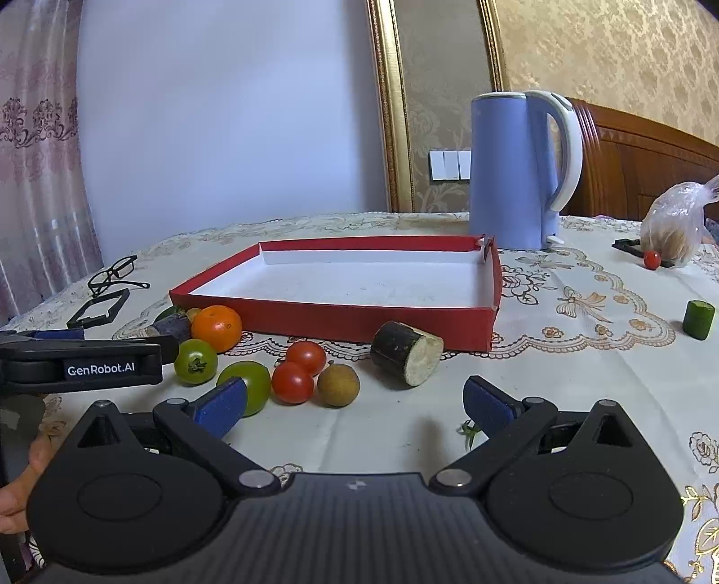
**Question:** After rotating the image 180 degrees, would the blue kettle at 517,171 be shown higher than the brown longan at 338,385?
**Answer:** no

**Question:** Which way would a fan aimed from the blue kettle at 517,171 at the brown longan at 338,385 push the air, left or right as seen by the camera?
**Answer:** left

**Question:** Treating the image as a 2D array with row 0 at the bottom, is the blue kettle at 517,171 in a lower-numbered row than the brown longan at 338,385?
**Answer:** no

**Question:** To slip past the blue kettle at 517,171 without contact, should the gripper travel along the left or right part of the frame?
**Answer:** left

